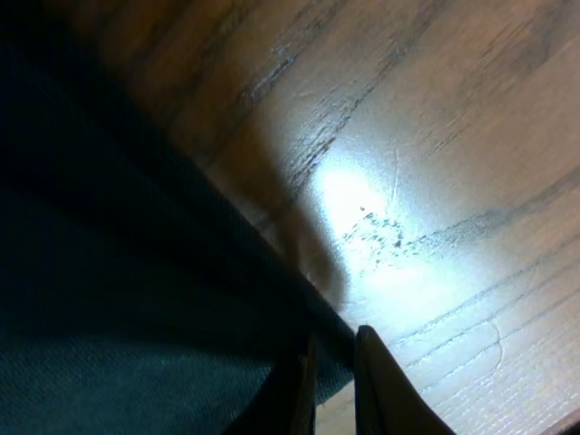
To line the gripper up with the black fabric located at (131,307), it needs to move 42 millimetres left.
